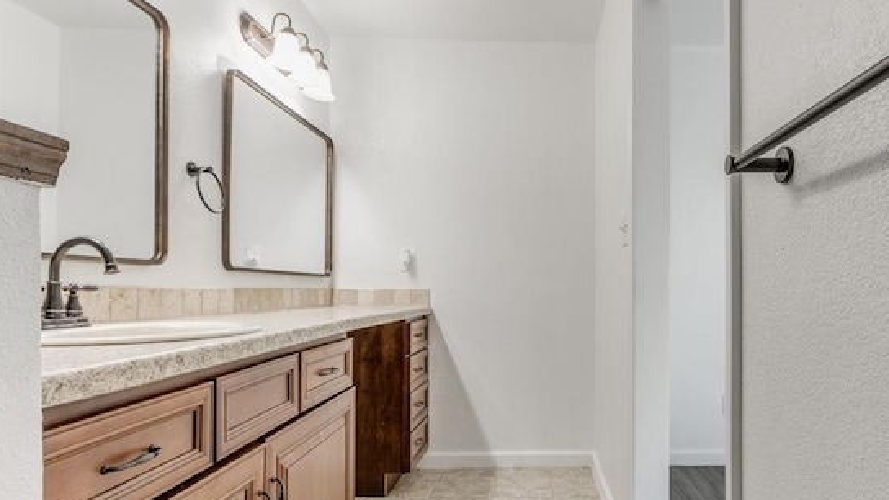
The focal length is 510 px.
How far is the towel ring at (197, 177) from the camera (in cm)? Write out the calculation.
Edge pixels: (193, 161), (219, 214)
Physical size: about 20.7 cm
Size in pixels = sqrt((219 - 193)^2 + (214 - 161)^2) = 59 px
Distance = focal length * physical size / size in pixels = 510 * 20.7 / 59 = 178.9 cm
